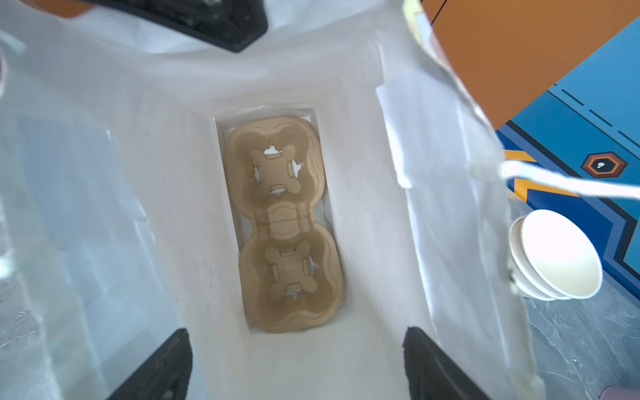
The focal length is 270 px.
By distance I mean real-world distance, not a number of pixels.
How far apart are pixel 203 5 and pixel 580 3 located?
0.499m

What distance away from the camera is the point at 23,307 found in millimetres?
272

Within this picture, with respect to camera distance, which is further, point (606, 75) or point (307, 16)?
point (606, 75)

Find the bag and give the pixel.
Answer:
(354, 220)

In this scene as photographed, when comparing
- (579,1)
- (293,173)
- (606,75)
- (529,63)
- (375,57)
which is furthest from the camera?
(529,63)

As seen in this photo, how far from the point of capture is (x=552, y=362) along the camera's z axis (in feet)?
1.364

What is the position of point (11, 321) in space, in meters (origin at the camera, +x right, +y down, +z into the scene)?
(-0.334, 0.123, 0.265)

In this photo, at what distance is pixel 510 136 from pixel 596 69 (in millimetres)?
135

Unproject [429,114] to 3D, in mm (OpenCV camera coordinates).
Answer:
(37, -27, 93)

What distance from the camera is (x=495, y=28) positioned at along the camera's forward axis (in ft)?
1.397

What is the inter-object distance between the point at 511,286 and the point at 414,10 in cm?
8.4

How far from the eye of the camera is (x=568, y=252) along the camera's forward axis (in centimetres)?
32.4

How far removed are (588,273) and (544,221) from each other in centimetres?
6.1

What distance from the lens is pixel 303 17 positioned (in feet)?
0.297

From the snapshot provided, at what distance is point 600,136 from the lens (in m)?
0.430

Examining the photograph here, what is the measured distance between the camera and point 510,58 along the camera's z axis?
1.435 ft

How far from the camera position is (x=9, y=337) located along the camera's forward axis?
0.852 feet
